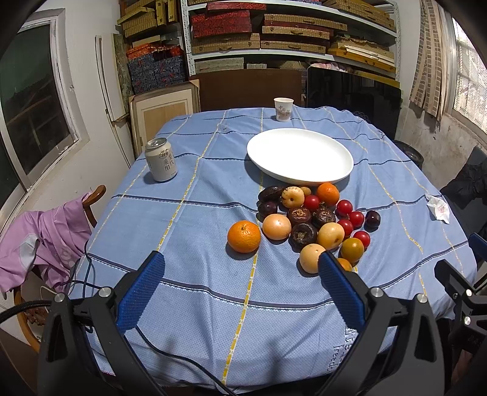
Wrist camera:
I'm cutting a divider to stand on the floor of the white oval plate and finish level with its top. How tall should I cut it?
About 1.2 inches.
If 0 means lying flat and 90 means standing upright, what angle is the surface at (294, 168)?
About 2°.
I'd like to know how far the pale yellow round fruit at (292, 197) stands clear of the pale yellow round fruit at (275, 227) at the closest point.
About 1.5 inches.
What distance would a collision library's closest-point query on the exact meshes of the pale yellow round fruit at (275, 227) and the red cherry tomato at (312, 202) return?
About 2.1 inches.
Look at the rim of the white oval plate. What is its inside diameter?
About 9.7 inches.
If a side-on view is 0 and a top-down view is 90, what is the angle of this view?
About 43°.
